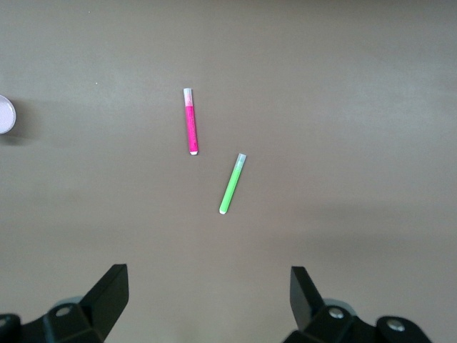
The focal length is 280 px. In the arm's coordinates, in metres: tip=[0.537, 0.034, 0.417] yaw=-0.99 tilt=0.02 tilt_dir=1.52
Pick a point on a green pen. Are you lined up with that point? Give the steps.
Green pen: at (233, 184)
Going straight down, the gripper lands at: (227, 180)
Error right in the picture ≈ 0.013 m
Error up in the picture ≈ -0.008 m
Picture right, in the arm's axes = (cos(yaw), sin(yaw)) = (cos(-0.99), sin(-0.99)) = (0.549, -0.836)
Picture up, in the arm's axes = (-sin(yaw), cos(yaw)) = (0.836, 0.549)
Move = error right × picture right + error up × picture up = 0.013 × (0.549, -0.836) + (-0.008) × (0.836, 0.549) = (0.000, -0.015) m
Goal = tip + move = (0.537, 0.034) + (0.000, -0.015) = (0.537, 0.019) m
Distance to move = √(0.000² + (-0.015)²) = 0.015 m
Lined up (within 0.02 m)? 0.015 < 0.02, so yes
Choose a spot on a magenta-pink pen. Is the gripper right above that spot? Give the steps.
Magenta-pink pen: at (190, 121)
Going straight down, the gripper lands at: (227, 180)
Error right in the picture ≈ -0.073 m
Error up in the picture ≈ 0.121 m
Picture right, in the arm's axes = (cos(yaw), sin(yaw)) = (cos(-0.99), sin(-0.99)) = (0.549, -0.836)
Picture up, in the arm's axes = (-sin(yaw), cos(yaw)) = (0.836, 0.549)
Move = error right × picture right + error up × picture up = -0.073 × (0.549, -0.836) + 0.121 × (0.836, 0.549) = (0.061, 0.127) m
Goal = tip + move = (0.537, 0.034) + (0.061, 0.127) = (0.598, 0.161) m
Distance to move = √(0.061² + 0.127²) = 0.141 m
Lined up (within 0.02 m)? 0.141 ≥ 0.02, so no
